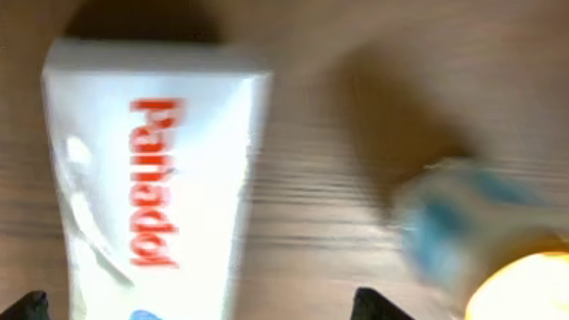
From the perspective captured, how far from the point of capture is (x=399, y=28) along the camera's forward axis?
0.159 meters

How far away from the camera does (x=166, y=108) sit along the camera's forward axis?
4.44 inches

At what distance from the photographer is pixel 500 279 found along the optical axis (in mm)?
147

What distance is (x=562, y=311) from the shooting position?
0.158 meters

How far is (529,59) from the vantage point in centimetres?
17.8

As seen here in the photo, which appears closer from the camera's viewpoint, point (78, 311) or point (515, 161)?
point (78, 311)

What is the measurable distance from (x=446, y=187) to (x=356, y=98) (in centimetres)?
4.2

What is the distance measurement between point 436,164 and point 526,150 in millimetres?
36

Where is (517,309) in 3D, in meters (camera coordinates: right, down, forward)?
(0.064, 0.042, 0.154)

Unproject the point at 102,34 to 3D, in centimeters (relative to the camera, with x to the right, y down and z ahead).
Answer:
(-5.0, -3.5, 13.2)

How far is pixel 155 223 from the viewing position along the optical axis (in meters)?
0.126

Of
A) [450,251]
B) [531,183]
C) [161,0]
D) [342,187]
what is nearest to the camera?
[161,0]

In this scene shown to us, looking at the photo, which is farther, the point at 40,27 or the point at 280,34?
the point at 280,34

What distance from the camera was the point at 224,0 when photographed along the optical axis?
13.8cm

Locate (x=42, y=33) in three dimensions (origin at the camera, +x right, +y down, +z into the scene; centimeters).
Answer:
(-6.6, -3.4, 12.7)

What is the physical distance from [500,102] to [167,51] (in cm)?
11.7

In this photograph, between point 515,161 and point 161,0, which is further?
point 515,161

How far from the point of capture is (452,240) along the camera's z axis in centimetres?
15.9

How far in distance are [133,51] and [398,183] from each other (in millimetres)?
106

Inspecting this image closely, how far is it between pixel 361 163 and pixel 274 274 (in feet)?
0.175

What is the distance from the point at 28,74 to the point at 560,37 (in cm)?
16.8

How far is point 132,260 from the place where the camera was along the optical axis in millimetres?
131

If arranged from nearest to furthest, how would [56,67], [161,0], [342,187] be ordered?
[56,67] → [161,0] → [342,187]
